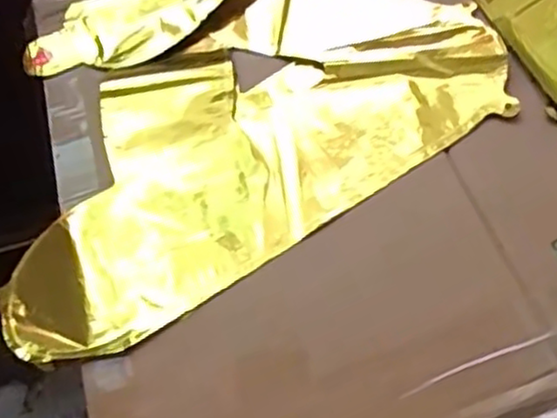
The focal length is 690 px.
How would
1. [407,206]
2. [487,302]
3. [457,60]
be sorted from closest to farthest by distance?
[487,302] → [407,206] → [457,60]

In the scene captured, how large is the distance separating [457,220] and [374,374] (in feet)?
0.354

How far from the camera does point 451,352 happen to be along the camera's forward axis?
1.216ft

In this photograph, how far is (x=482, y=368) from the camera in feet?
1.191

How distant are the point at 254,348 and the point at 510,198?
0.181 meters

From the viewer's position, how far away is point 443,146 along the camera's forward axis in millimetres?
446

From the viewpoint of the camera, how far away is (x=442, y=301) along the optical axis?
1.272ft

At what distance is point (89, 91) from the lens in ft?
1.690

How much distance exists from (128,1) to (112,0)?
0.013m

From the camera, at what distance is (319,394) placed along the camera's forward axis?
1.223 feet

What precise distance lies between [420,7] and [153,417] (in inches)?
13.47

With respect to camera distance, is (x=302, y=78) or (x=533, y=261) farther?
(x=302, y=78)

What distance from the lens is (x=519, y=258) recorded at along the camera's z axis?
0.395m

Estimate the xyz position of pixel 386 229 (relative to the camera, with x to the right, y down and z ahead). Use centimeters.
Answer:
(6.7, 1.3, 41.9)

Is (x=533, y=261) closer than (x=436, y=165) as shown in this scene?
Yes

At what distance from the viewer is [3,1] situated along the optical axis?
1.935 ft

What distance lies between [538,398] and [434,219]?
119mm

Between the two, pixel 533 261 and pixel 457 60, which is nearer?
pixel 533 261

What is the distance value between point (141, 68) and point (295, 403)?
280mm

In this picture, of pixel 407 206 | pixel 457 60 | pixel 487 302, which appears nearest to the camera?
pixel 487 302

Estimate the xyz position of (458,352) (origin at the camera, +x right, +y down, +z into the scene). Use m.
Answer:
(0.098, 0.077, 0.370)

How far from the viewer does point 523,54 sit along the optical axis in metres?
0.481

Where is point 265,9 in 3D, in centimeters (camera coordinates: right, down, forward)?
(-1.0, -16.3, 55.5)
